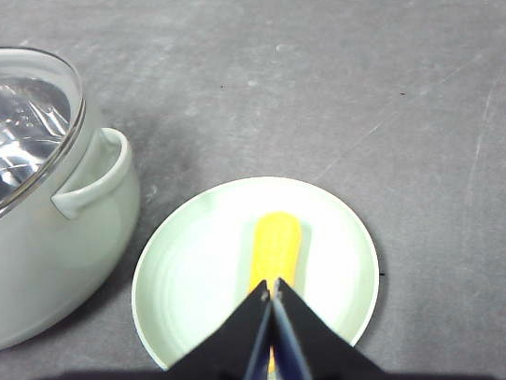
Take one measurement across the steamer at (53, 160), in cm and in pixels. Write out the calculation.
True span ≈ 22.5 cm
Edges: (53, 54), (53, 325)
Apparent span = 325 − 54 = 271 px
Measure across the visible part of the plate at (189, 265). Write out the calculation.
True span ≈ 20.0 cm
Edges: (133, 282), (375, 253)
Apparent span = √((375 − 133)² + (282 − 253)²) = 244 px
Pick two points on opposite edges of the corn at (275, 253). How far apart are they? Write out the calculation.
True span ≈ 3.7 cm
Edges: (253, 250), (297, 256)
Apparent span = √((297 − 253)² + (256 − 250)²) = 44 px
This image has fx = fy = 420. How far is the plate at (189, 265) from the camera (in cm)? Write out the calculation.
Depth = focal length × true span / apparent span = 420 × 20.0 / 244 = 34.4 cm
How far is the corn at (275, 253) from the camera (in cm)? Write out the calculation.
Depth = focal length × true span / apparent span = 420 × 3.7 / 44 = 35.3 cm
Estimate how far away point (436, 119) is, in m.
0.46
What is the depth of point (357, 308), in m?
0.33
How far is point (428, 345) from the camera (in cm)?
31.5
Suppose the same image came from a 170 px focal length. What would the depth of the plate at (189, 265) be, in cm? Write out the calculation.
Depth = focal length × true span / apparent span = 170 × 20.0 / 244 = 13.9 cm
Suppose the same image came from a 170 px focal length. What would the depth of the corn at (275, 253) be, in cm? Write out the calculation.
Depth = focal length × true span / apparent span = 170 × 3.7 / 44 = 14.3 cm
